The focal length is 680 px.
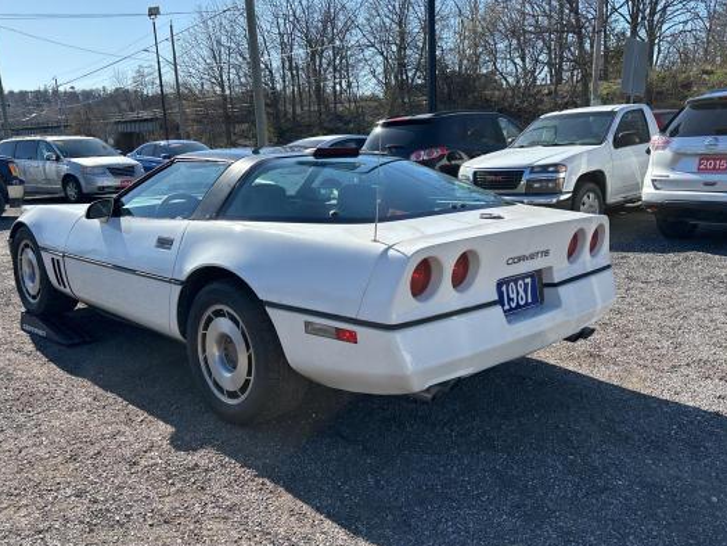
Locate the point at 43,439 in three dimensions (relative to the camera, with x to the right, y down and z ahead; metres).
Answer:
(-1.63, 0.85, 3.43)

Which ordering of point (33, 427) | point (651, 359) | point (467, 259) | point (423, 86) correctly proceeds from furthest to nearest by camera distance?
point (423, 86)
point (651, 359)
point (33, 427)
point (467, 259)

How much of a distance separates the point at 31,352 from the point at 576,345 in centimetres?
383

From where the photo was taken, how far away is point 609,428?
3.44 meters

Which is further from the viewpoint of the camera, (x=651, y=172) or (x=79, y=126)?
(x=79, y=126)

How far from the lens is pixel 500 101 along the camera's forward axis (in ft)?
111

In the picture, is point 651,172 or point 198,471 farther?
point 651,172

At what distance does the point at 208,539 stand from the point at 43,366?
2507mm

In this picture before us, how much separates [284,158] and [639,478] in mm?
2518

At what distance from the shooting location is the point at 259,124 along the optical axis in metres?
18.6

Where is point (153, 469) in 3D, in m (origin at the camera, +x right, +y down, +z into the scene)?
(-0.97, 0.91, 3.12)

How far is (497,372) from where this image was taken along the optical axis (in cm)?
420

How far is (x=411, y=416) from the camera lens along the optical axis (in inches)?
142

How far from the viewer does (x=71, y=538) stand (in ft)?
8.53

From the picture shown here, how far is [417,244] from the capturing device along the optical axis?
287cm

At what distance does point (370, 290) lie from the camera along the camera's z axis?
279cm

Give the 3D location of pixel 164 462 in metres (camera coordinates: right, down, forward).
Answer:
(-0.94, 0.89, 3.19)

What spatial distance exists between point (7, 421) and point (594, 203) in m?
7.32

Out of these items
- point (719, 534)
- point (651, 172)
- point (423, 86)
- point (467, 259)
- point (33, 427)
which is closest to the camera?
point (719, 534)

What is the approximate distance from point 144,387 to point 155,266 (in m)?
0.77

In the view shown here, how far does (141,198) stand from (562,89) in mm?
31441

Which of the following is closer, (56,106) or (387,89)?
(387,89)

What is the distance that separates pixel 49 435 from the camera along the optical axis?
348 cm
